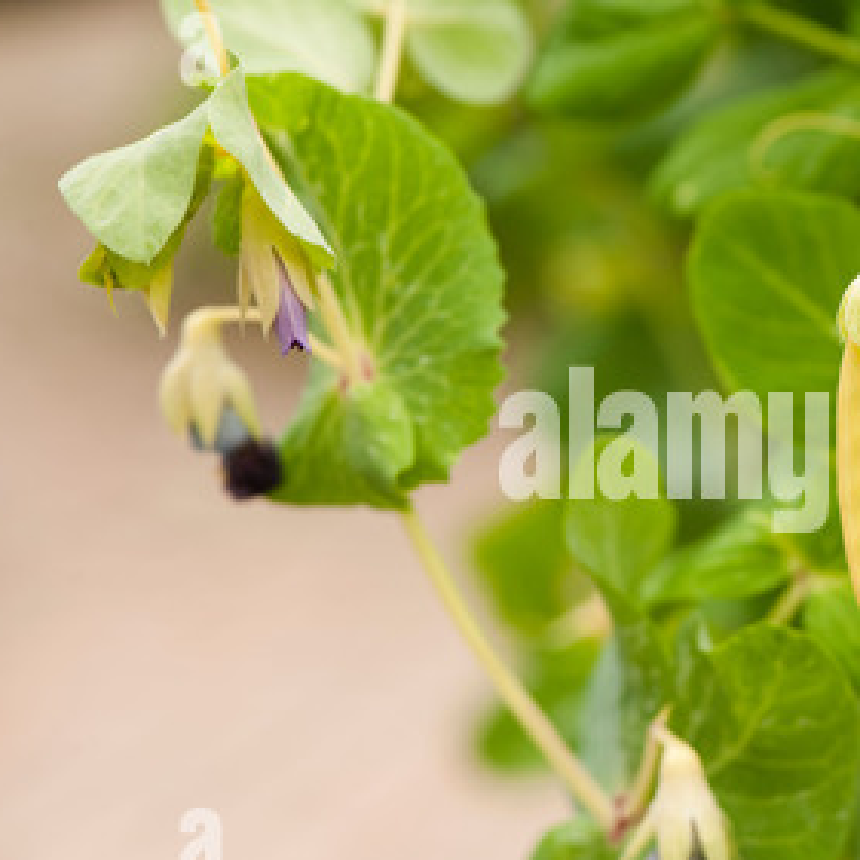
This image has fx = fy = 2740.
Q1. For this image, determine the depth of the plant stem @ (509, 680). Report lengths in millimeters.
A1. 428 millimeters

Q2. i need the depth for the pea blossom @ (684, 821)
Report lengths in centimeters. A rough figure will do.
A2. 39 centimeters

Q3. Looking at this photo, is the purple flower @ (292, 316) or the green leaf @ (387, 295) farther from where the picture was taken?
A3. the green leaf

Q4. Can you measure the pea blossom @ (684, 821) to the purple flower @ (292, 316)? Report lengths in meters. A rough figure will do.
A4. 0.09 meters

